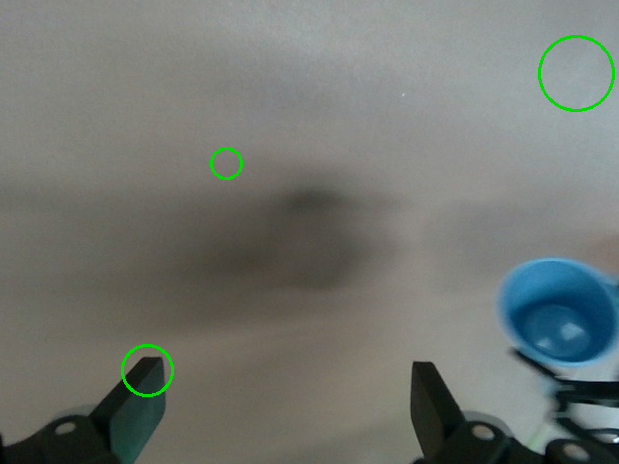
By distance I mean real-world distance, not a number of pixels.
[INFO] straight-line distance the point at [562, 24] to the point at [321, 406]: 536 mm
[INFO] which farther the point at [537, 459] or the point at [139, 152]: The point at [139, 152]
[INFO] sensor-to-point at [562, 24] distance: 457 mm
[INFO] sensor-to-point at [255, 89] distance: 333 mm
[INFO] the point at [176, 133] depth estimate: 320 mm
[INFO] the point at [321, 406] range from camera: 546 mm
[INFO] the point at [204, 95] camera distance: 318 mm
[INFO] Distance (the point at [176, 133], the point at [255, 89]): 71 mm
